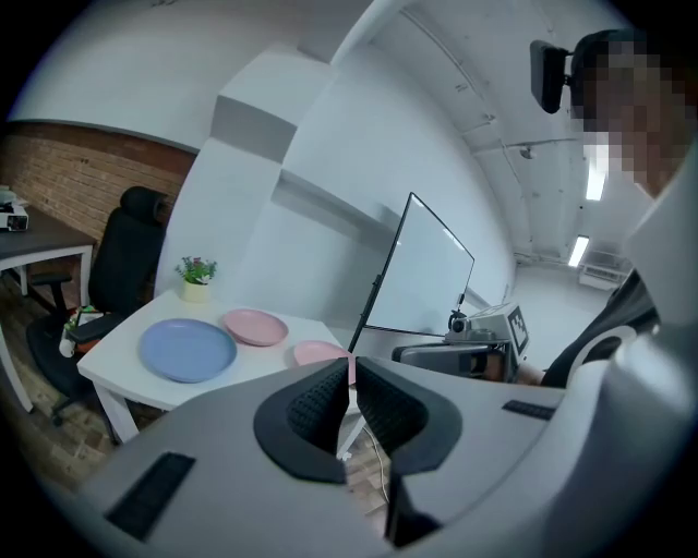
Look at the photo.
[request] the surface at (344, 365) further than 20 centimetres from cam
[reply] Nope.
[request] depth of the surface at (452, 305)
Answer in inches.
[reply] It's roughly 57.4 inches from the lens.
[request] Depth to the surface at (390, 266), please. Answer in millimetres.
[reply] Somewhere near 968 millimetres.
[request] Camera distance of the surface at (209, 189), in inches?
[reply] Roughly 21.8 inches.
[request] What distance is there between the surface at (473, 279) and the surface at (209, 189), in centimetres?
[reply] 273.1 centimetres
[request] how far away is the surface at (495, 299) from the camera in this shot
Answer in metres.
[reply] Roughly 2.717 metres.
